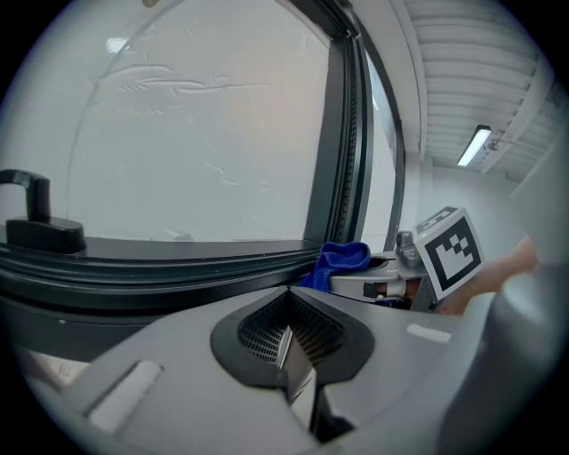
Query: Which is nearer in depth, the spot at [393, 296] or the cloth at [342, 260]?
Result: spot at [393, 296]
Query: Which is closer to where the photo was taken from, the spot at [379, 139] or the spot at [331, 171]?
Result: spot at [331, 171]
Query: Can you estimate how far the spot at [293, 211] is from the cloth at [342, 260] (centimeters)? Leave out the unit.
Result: 13.9
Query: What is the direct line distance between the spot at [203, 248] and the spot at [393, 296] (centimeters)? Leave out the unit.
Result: 22.3
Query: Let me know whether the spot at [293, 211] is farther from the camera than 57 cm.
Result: nope
